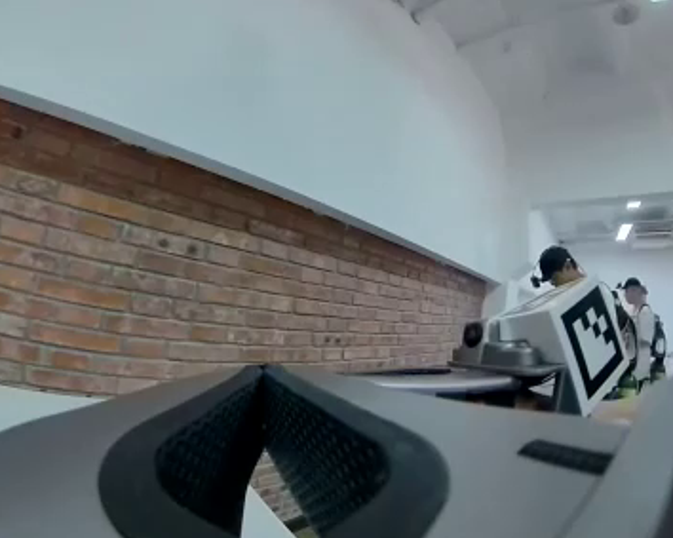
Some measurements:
- What is the true 3D distance from the surface at (352, 289) to the surface at (409, 92)? (Unit: inches) Just the number.
= 39.3
- Ranking the surface at (284, 468) and the surface at (352, 289) by distance from the camera, which comes out farther?
= surface at (352, 289)
- Would you say the surface at (246, 115) or the surface at (384, 346) is farther from the camera?
= surface at (384, 346)
- Which has more distance from the camera: the surface at (409, 92) or the surface at (200, 198)?
= surface at (409, 92)
- Depth to the surface at (86, 402), please. (Unit: inches) Just the number.
= 20.5
